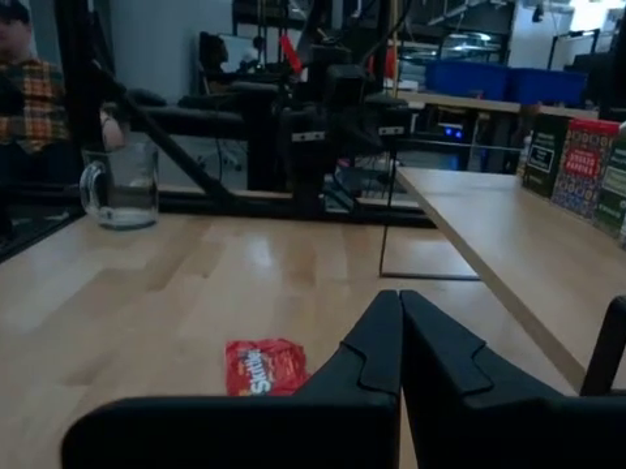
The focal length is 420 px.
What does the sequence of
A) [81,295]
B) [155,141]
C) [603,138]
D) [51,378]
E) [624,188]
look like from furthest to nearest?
[155,141] > [81,295] > [51,378] > [603,138] > [624,188]

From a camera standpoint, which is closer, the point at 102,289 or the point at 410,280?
the point at 102,289

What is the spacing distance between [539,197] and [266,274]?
0.34 meters

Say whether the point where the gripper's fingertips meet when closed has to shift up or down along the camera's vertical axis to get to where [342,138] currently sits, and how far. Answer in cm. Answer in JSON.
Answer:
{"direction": "up", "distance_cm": 14.5}

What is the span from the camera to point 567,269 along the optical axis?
240mm

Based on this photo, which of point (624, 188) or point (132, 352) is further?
point (132, 352)

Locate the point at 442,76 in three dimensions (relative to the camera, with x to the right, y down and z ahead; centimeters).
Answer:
(75.7, -92.2, 240.2)

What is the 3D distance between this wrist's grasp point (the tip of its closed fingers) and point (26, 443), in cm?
30.6

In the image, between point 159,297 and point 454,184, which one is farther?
point 159,297

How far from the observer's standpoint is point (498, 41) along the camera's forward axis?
16.956ft

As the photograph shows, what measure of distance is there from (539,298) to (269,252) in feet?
1.50

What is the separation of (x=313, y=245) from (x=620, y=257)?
0.45m

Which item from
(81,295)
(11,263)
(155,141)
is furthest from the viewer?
(155,141)

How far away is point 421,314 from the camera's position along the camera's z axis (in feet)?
0.29

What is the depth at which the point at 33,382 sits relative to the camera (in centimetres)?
35.3

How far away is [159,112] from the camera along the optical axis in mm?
1129

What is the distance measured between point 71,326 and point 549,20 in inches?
242.77

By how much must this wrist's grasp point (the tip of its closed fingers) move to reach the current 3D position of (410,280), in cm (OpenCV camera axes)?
(10.7, 4.3, 44.8)

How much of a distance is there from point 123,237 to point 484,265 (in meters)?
0.55

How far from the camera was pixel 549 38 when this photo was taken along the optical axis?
16.417 feet

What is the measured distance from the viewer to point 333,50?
0.60m

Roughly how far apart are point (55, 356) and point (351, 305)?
0.28m

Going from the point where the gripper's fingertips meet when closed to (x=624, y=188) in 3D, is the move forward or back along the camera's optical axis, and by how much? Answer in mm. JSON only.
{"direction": "forward", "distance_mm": 181}

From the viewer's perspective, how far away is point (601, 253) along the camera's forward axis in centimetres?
26.7

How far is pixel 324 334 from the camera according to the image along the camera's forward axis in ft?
1.41

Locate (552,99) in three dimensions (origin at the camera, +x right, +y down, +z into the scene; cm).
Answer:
(142.3, -80.5, 237.9)

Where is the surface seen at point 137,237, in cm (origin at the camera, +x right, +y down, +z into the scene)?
(-25.4, 0.5, 65.1)
